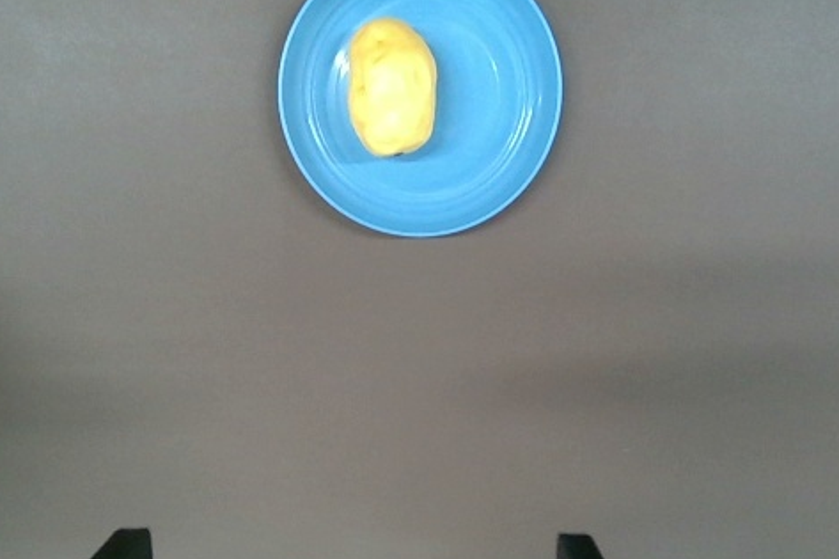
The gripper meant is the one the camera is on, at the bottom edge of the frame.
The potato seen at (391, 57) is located 0.36 m from the end effector's fingertips.
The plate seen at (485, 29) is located 0.42 m from the end effector's fingertips.
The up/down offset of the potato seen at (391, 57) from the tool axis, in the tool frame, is 0.18 m up.
